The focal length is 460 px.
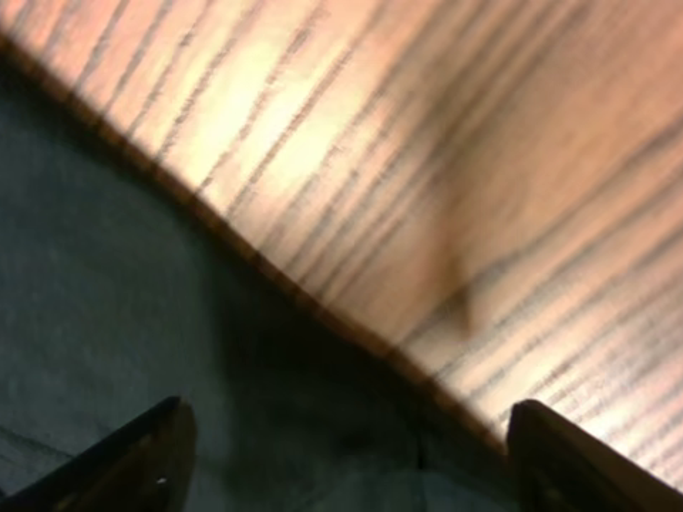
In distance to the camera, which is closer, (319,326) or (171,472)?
(171,472)

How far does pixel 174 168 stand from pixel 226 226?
0.019 metres

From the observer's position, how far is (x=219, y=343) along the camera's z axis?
0.126 m

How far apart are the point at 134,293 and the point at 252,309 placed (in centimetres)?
3.2

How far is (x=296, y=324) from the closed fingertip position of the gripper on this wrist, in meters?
0.034

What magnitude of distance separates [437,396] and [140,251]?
0.087 meters

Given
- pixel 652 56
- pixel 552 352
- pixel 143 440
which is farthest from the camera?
pixel 552 352

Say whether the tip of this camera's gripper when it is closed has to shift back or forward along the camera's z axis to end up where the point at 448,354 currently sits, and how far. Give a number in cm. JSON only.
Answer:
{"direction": "forward", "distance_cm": 2.4}

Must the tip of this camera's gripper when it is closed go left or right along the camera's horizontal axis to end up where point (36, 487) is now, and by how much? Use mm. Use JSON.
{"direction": "left", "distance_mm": 41}

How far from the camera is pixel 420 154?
0.348ft

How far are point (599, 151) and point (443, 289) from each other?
0.155 feet

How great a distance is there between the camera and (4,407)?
0.139m

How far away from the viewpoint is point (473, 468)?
127 millimetres

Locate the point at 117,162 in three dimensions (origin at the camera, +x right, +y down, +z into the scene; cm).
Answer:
(-5.6, -2.3, 11.5)

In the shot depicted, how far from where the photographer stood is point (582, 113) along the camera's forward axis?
100 mm

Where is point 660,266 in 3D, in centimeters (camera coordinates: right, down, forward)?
(7.6, 0.3, 10.7)

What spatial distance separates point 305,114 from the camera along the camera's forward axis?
107 mm

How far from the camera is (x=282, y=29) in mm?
103

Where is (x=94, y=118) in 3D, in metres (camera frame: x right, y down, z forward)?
(-0.060, -0.033, 0.113)

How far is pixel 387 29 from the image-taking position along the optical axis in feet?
0.329

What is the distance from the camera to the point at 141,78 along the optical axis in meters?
0.109

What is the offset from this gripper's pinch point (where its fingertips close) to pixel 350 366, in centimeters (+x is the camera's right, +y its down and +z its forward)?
(0.1, -0.5, 2.8)

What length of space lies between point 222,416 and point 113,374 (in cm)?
3.3

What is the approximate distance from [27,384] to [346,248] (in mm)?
104

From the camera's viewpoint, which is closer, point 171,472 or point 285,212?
point 171,472

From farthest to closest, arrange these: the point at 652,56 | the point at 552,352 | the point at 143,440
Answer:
the point at 552,352, the point at 652,56, the point at 143,440

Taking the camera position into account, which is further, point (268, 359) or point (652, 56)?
point (268, 359)
